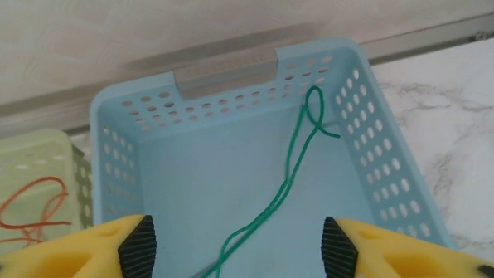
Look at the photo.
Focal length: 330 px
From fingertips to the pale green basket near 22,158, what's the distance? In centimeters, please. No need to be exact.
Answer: 22
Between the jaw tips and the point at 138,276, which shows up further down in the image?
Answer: the point at 138,276
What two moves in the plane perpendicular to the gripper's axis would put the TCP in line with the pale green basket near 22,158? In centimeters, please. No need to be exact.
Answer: left 16, down 7
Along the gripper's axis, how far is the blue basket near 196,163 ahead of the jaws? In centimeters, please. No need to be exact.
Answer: 18
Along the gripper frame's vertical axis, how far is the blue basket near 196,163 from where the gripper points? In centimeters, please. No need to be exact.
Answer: down 10
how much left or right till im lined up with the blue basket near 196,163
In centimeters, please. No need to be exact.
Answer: left 4
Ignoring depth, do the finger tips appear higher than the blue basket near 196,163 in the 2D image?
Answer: no
